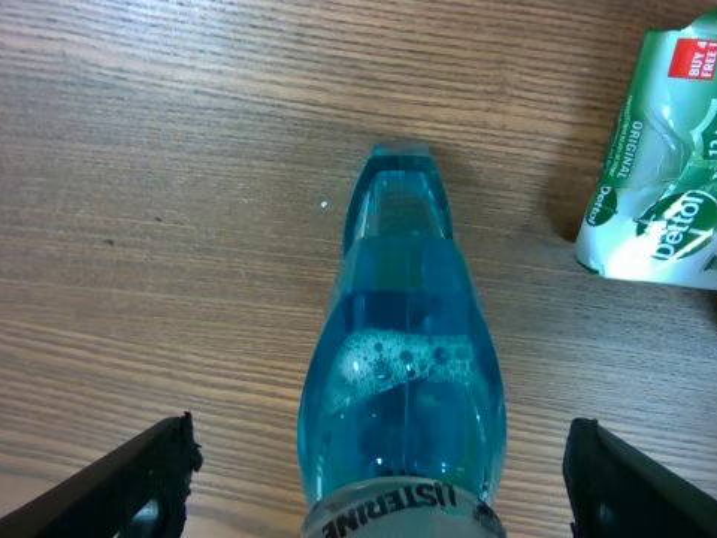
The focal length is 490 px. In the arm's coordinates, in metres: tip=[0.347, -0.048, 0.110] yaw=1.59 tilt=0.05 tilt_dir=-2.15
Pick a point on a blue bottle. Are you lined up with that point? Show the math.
Blue bottle: at (402, 417)
Spot straight below the gripper: (393, 230)
Offset right in the picture ≈ 0.004 m
Offset up in the picture ≈ 0.020 m (as if seen from straight overhead; perspective puts the point's pixel below the landing spot)
Picture right, in the arm's axes = (cos(yaw), sin(yaw)) = (cos(1.59), sin(1.59)) = (-0.019, 1.000)
Picture up, in the arm's axes = (-sin(yaw), cos(yaw)) = (-1.000, -0.019)
Move = offset right × picture right + offset up × picture up = 0.004 × (-0.019, 1.000) + 0.020 × (-1.000, -0.019) = (-0.020, 0.004) m
Goal = tip + move = (0.347, -0.048) + (-0.020, 0.004) = (0.327, -0.044) m
Length of the move = √((-0.020)² + 0.004²) = 0.02040 m
Lined up (within 0.02 m)? 0.02040 ≥ 0.02, so no
